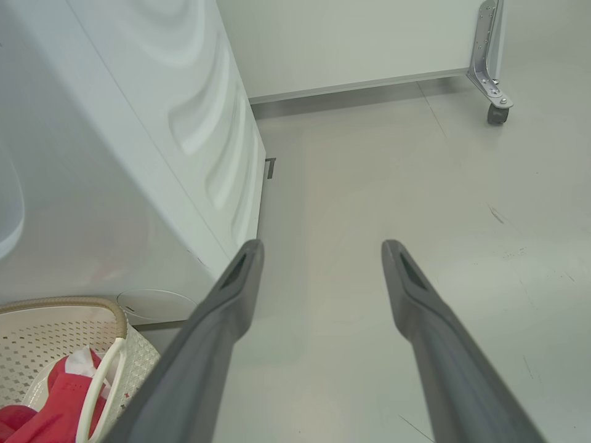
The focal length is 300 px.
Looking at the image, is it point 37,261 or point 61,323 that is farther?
point 61,323

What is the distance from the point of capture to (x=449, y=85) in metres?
0.876

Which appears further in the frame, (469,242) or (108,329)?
(469,242)

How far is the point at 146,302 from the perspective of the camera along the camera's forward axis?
0.424m

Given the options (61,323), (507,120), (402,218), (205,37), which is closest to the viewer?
(61,323)

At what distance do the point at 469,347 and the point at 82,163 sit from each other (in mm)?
295

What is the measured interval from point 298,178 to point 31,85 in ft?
1.805

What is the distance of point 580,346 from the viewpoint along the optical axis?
36.8 cm

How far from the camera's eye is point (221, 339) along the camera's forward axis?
73 mm

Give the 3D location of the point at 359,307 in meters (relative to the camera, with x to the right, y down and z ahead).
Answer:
(0.101, 0.139, 0.475)

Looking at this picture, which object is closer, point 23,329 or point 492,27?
point 23,329

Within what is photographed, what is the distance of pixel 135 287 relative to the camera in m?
0.394

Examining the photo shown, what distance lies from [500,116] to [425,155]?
0.669ft

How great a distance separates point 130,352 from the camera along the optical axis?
0.354 metres

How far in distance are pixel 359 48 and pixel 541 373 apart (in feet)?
2.502

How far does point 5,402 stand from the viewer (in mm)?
427

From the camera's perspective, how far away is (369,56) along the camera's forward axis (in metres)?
0.775

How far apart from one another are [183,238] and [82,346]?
32.1 cm

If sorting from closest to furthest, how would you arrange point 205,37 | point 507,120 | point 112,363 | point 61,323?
point 112,363, point 61,323, point 205,37, point 507,120

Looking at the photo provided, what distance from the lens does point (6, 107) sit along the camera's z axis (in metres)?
0.217

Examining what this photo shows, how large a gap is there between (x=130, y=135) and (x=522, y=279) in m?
0.557

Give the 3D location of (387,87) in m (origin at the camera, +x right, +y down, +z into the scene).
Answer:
(0.276, -0.409, 0.933)

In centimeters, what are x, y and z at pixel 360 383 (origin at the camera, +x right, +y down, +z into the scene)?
(8.8, 22.3, 39.8)
